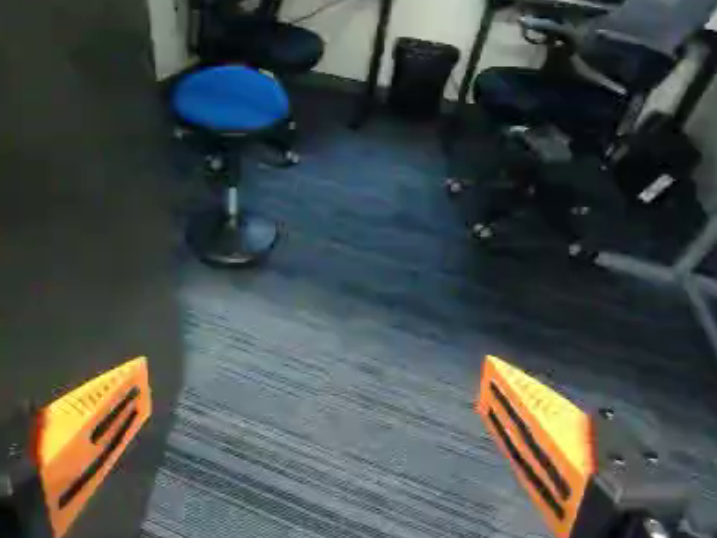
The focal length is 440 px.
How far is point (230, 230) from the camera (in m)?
1.505
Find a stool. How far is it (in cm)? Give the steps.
Location: (233, 104)
Endpoints: (226, 67), (248, 264)
Size in the image = √((248 - 226)² + (264 - 67)²) = 198 px
Real size ≈ 59.1 cm
Depth = focal length · real size / size in the image = 440 · 59.1 / 198 = 131.3 cm
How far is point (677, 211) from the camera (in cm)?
209.6
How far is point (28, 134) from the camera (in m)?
0.407
